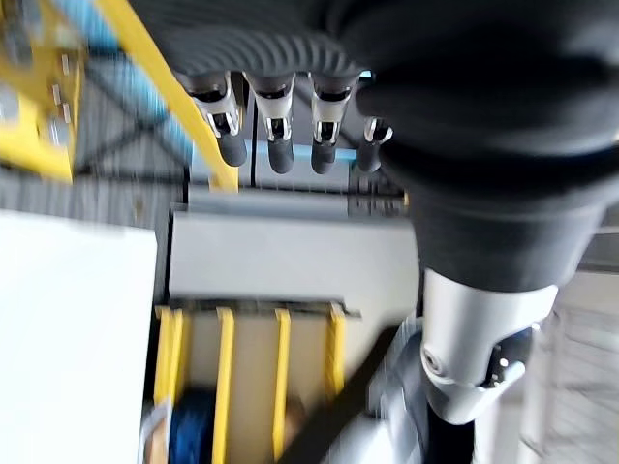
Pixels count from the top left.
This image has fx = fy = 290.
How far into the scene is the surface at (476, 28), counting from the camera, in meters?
0.043 meters.
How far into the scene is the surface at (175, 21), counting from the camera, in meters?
0.065 meters.
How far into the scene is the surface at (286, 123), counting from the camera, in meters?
0.156 meters.
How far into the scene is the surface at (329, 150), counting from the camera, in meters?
0.158 meters.
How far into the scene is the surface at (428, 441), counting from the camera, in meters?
0.181 meters.
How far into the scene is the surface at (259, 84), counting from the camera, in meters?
0.124 meters.
